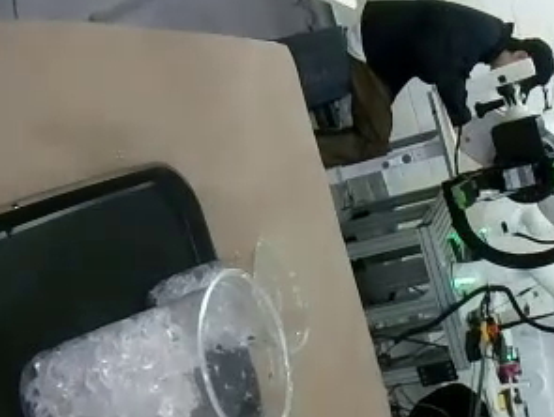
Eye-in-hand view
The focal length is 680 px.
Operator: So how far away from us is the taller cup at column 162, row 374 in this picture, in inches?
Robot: 12.7 in
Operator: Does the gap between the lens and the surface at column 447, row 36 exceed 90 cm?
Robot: yep
